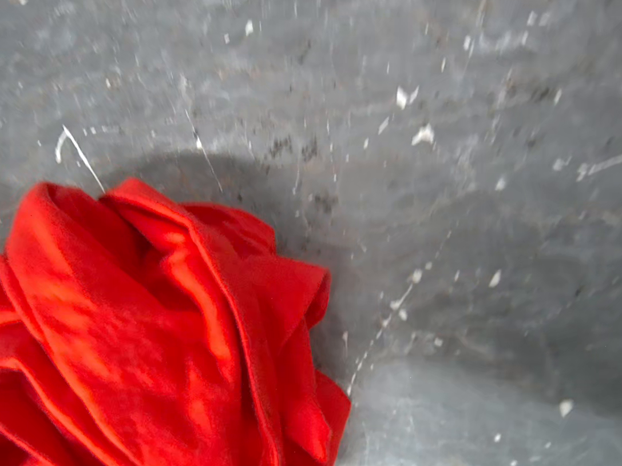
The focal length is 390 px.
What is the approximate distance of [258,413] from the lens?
141mm

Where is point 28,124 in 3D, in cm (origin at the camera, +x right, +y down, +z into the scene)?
(-22.2, -7.9, 29.1)

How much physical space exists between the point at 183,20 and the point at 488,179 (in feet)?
0.728

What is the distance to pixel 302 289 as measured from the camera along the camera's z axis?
0.610ft

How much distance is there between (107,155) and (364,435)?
239 millimetres

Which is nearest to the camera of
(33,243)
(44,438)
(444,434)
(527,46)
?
(44,438)

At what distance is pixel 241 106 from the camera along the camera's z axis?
0.250 meters

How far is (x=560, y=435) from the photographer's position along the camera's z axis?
178 millimetres

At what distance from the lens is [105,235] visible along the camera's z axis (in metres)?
0.177

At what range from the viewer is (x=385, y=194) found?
0.714 feet

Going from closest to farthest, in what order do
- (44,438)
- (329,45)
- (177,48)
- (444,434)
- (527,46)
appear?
(44,438), (444,434), (527,46), (329,45), (177,48)

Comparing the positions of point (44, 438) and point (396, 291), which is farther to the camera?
point (396, 291)

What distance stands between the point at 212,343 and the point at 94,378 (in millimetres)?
43

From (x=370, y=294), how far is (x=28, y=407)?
15.9cm

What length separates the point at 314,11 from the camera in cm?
25.1

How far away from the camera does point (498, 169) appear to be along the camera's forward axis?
0.208m

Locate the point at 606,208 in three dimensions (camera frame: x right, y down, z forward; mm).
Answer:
(137, -10, 193)

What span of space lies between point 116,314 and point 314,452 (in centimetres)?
9.8

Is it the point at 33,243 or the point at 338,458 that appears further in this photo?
the point at 338,458

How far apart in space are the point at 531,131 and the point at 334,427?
17.0cm

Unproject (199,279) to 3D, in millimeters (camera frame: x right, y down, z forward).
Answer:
(-48, 19, 160)

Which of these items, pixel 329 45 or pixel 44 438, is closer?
pixel 44 438

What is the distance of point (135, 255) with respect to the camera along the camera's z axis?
7.16 inches
